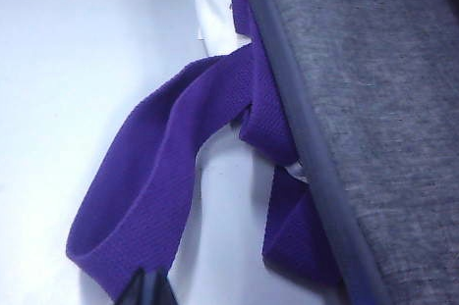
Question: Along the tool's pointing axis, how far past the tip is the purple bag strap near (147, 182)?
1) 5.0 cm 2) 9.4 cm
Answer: 2) 9.4 cm

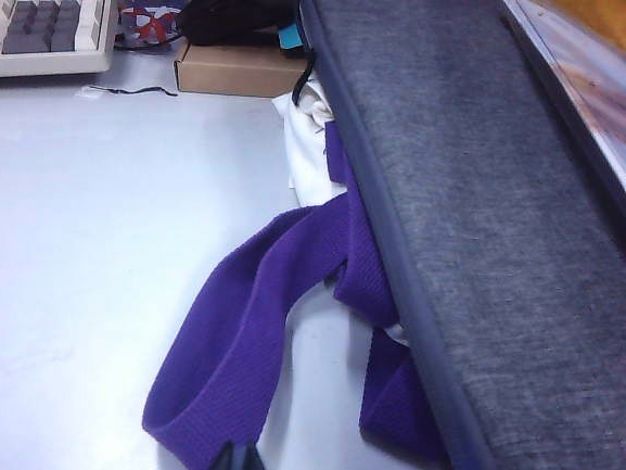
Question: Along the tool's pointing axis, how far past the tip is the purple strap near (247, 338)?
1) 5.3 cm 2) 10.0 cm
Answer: 2) 10.0 cm

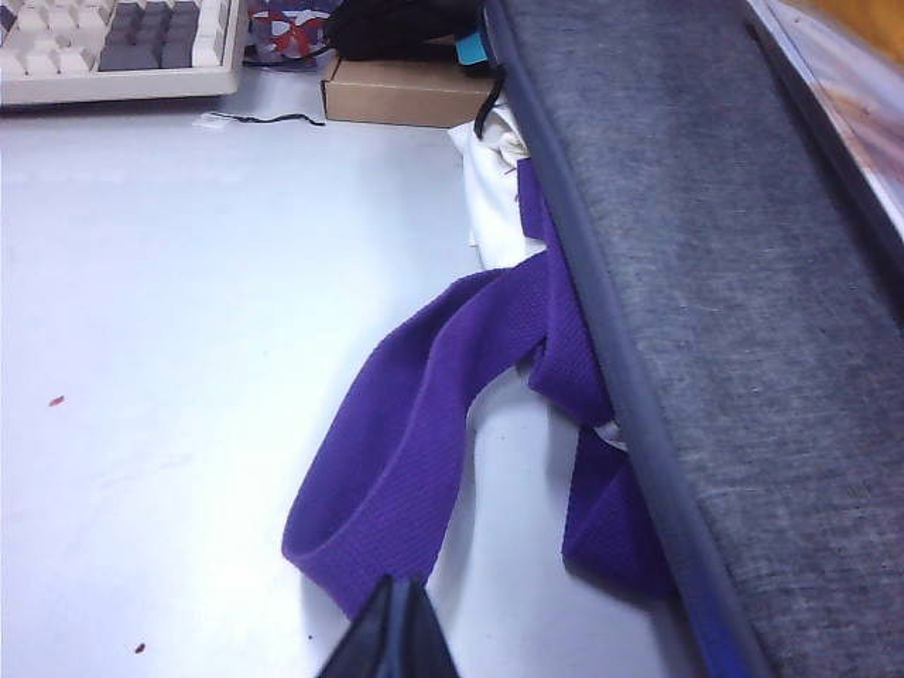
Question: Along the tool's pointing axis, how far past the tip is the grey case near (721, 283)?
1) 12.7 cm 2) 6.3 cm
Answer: 1) 12.7 cm

